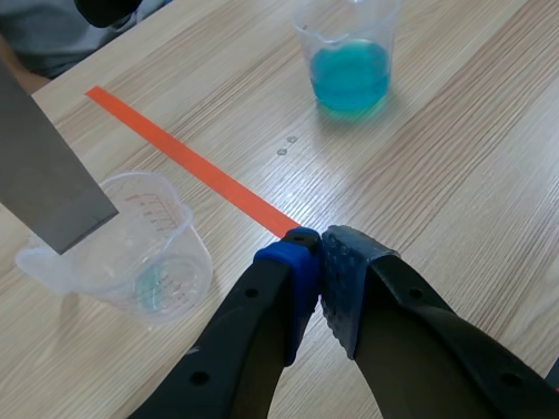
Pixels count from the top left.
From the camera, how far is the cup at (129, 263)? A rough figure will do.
37 cm

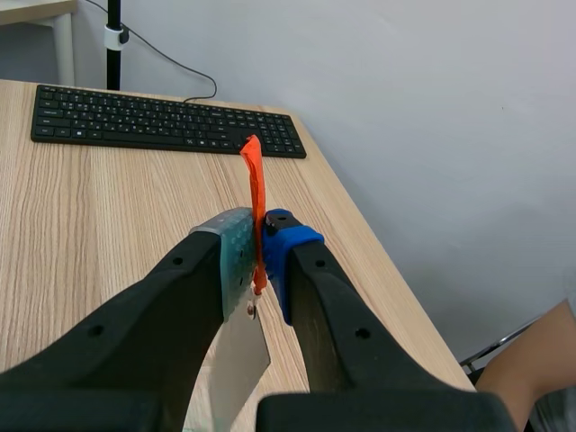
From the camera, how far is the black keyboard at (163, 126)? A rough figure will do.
55 cm

